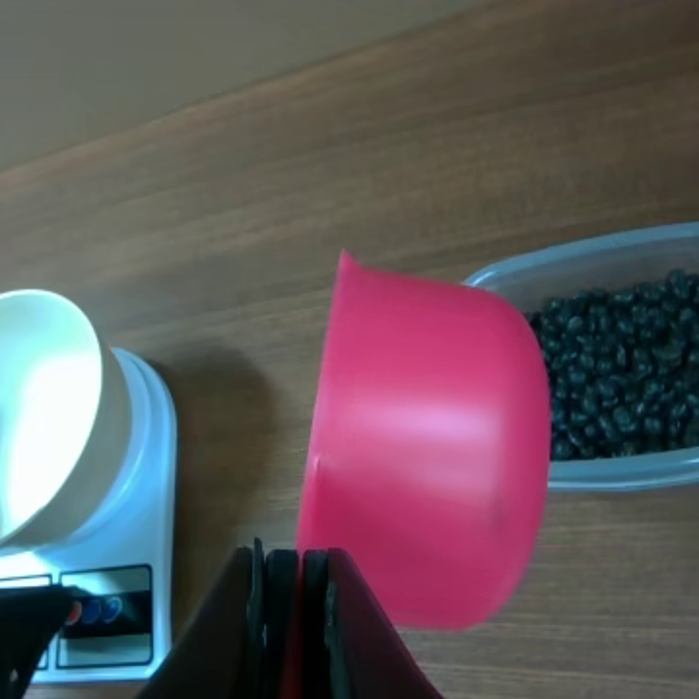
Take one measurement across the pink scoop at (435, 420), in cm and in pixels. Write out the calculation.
Physical span ≈ 6.9 cm
Opposite edges: (402, 625), (457, 286)
Span in the image = sqrt((457 - 402)^2 + (625 - 286)^2) = 343 px
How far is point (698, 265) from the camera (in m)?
0.31
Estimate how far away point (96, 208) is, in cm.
56.9
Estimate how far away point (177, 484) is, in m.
0.42
